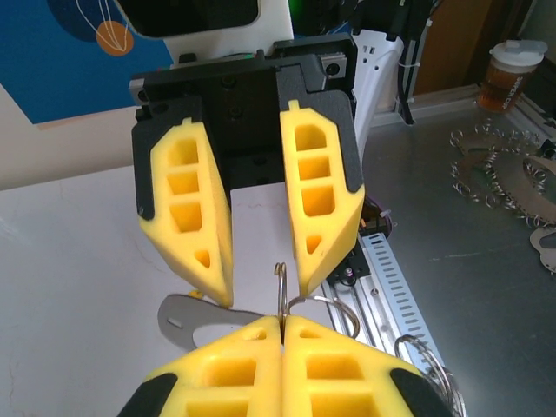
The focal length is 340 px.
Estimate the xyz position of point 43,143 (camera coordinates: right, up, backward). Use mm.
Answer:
(-506, 138, -727)

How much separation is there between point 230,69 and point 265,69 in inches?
0.53

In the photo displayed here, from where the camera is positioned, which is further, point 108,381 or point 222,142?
point 108,381

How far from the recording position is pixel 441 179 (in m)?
0.66

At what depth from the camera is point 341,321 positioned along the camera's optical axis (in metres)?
0.51

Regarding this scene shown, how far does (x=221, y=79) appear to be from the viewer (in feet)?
0.43

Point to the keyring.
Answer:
[282,291]

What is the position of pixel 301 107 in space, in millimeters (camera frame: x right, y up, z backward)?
(8, 37, -124)

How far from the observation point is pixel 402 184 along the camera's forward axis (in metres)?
0.67

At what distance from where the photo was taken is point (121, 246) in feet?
2.08

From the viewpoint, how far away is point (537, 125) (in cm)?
73.6

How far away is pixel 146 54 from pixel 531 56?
0.74 m

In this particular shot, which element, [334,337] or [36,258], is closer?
[334,337]

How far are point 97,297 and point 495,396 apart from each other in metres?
0.60

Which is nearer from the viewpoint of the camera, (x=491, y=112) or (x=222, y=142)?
(x=222, y=142)

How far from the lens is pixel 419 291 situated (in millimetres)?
527

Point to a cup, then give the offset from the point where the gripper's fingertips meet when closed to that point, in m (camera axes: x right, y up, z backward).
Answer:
(512, 73), offset (0.482, 0.312, -0.603)

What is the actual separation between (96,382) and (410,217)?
56.5 centimetres

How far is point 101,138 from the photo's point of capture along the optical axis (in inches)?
29.20
